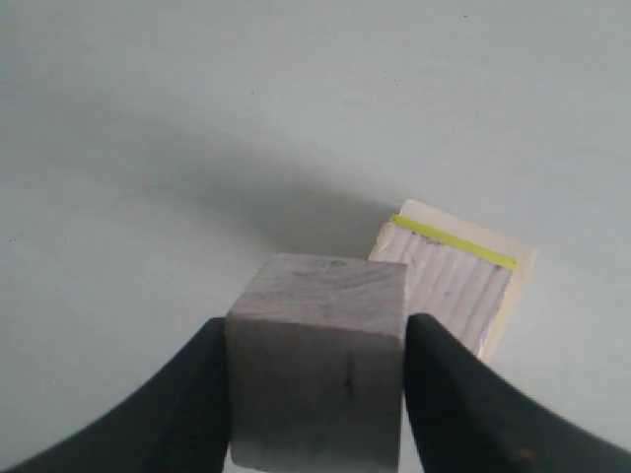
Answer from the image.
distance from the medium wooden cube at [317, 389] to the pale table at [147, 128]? About 15.6 inches.
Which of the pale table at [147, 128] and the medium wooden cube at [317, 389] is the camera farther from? The pale table.
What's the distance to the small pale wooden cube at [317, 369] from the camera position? About 3.9 inches.
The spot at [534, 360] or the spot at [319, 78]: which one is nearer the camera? The spot at [534, 360].
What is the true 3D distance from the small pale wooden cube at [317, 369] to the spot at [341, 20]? About 14.4 inches.
